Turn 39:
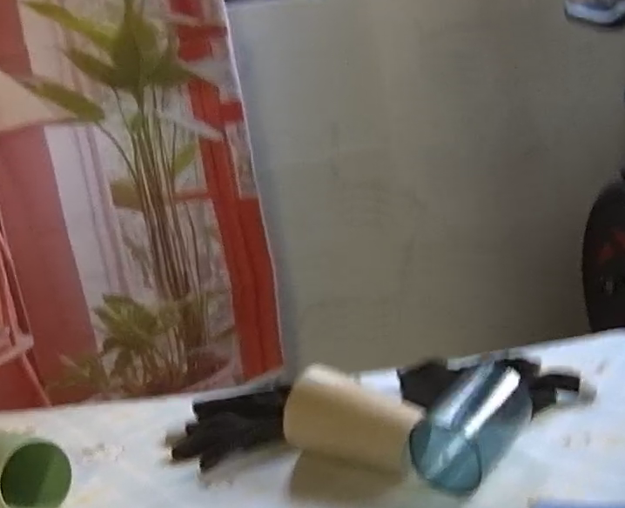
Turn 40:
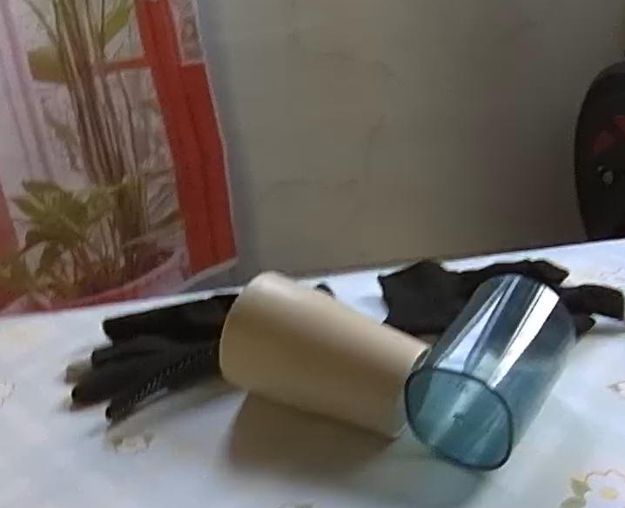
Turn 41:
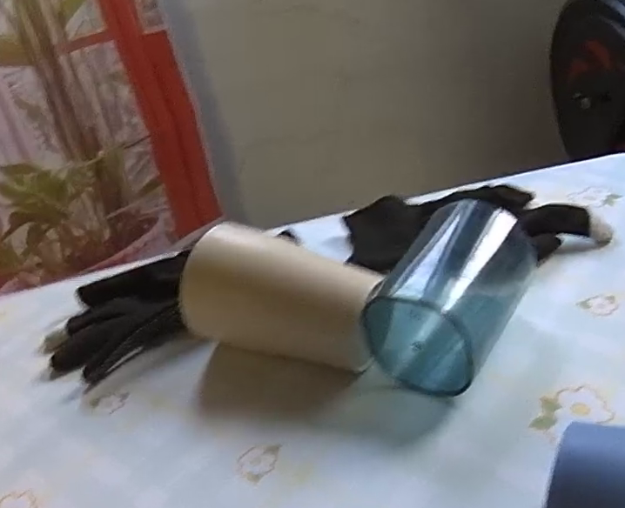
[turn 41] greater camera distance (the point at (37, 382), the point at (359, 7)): The point at (359, 7).
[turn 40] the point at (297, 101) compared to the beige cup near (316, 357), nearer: The beige cup near (316, 357).
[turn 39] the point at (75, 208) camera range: 106.3 cm.
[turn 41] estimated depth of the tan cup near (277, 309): 34.9 cm.
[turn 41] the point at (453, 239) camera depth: 33.9 cm.
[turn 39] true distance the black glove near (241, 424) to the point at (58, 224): 63.7 cm.
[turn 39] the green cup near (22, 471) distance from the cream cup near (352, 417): 28.4 cm.
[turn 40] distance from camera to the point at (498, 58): 136.8 cm.
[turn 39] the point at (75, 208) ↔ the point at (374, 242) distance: 76.2 cm.
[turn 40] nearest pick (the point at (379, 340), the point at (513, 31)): The point at (379, 340).
